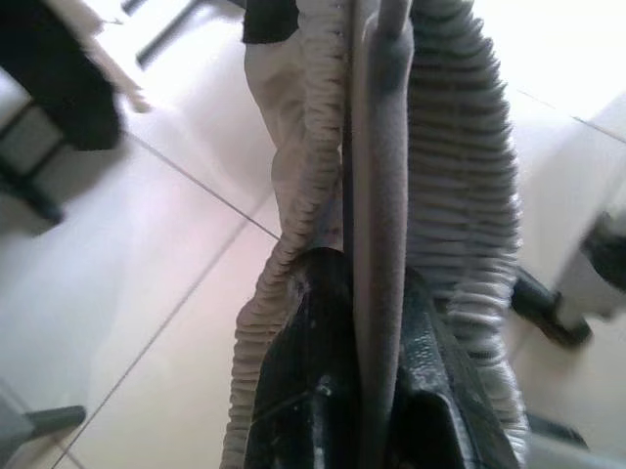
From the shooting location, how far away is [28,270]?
0.86 meters

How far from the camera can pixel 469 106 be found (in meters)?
0.10

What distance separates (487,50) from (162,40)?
1059 millimetres

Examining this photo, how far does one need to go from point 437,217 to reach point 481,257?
16 millimetres

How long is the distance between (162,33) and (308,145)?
107.1 centimetres

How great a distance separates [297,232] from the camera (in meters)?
0.10

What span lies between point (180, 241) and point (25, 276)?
0.36m

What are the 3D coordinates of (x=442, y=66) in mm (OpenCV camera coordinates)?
(32, -41, 96)

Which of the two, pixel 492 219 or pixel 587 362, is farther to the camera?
pixel 587 362

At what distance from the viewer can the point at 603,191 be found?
0.71 metres

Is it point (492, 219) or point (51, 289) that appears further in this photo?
point (51, 289)

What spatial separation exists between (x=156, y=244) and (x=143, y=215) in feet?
0.25

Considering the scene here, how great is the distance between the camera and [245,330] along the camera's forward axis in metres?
0.12

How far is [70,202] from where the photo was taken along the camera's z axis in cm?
88.3

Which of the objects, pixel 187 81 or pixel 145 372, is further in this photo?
pixel 187 81

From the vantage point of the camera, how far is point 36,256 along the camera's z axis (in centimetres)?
86.5

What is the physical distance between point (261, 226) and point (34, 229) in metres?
0.53

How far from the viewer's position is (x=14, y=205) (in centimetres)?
90.1

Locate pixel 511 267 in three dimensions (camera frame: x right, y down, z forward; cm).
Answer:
(5.4, 1.0, 10.8)

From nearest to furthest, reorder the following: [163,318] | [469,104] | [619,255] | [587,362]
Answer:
1. [469,104]
2. [619,255]
3. [587,362]
4. [163,318]

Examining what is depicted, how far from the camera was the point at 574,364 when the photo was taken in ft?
2.12

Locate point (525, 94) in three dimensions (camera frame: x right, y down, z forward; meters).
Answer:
(0.430, -0.280, 0.786)

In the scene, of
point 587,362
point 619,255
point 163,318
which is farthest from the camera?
point 163,318
